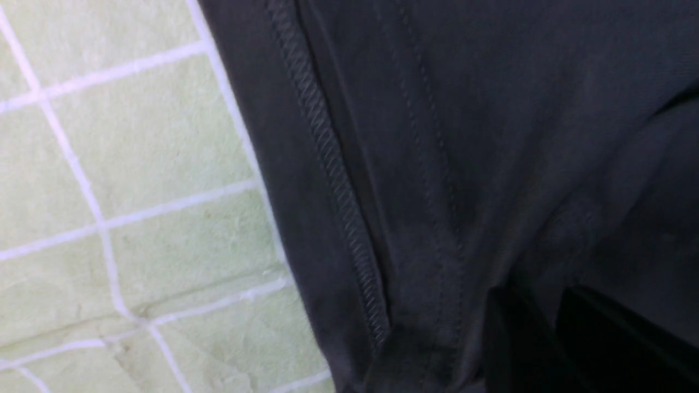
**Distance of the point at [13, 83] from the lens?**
The camera is 0.130 meters from the point at [13, 83].

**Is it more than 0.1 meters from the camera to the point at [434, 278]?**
Yes

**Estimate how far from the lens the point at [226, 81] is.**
About 0.132 meters.

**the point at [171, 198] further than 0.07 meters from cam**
Yes

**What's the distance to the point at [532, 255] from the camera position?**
It's about 0.149 meters away.

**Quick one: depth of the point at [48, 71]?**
The depth is 0.129 meters.

